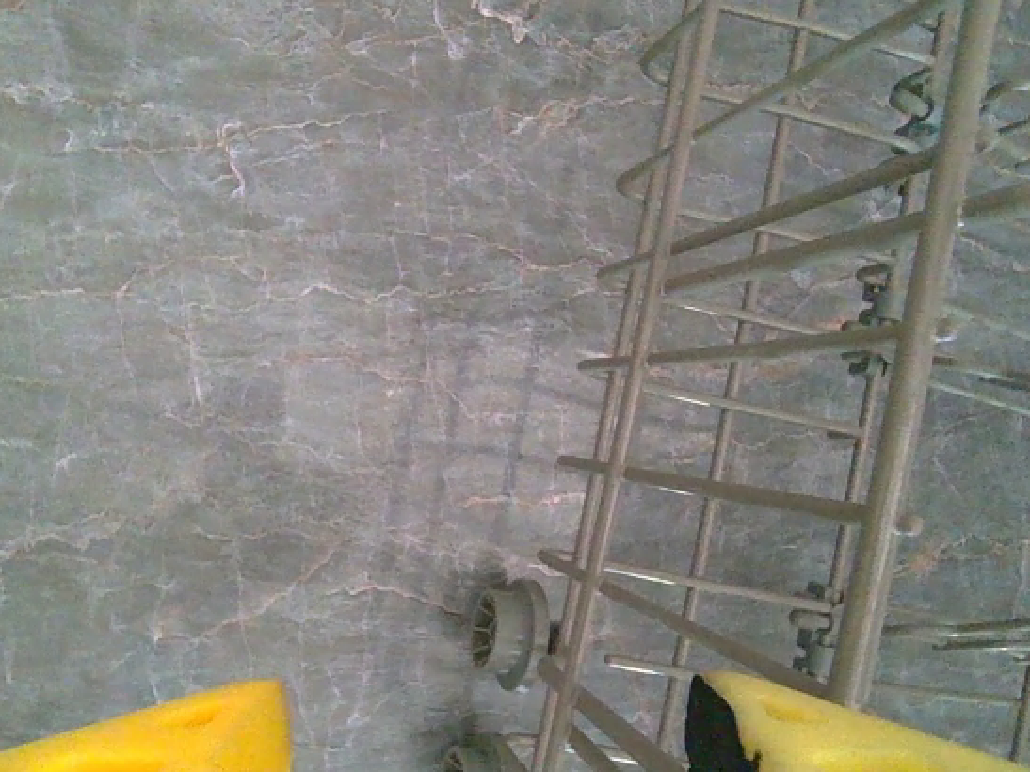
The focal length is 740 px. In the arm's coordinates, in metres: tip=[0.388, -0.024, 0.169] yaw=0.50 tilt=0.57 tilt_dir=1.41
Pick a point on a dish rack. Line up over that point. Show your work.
Dish rack: pixel (848, 313)
Spot straight below the gripper: (316, 542)
Offset right in the picture ≈ 0.216 m
Offset up in the picture ≈ 0.083 m
Picture right, in the arm's axes = (cos(yaw), sin(yaw)) = (cos(0.50), sin(0.50)) = (0.878, 0.479)
Picture up, in the arm's axes = (-sin(yaw), cos(yaw)) = (-0.479, 0.878)
Move = offset right * picture right + offset up * picture up = 0.216 * (0.878, 0.479) + 0.083 * (-0.479, 0.878) = (0.150, 0.176) m
Goal = tip + move = (0.388, -0.024) + (0.150, 0.176) = (0.538, 0.152) m
Distance to move = sqrt(0.150^2 + 0.176^2) = 0.231 m
Lined up before moving (within 0.02 m)? 0.231 >= 0.02, so no
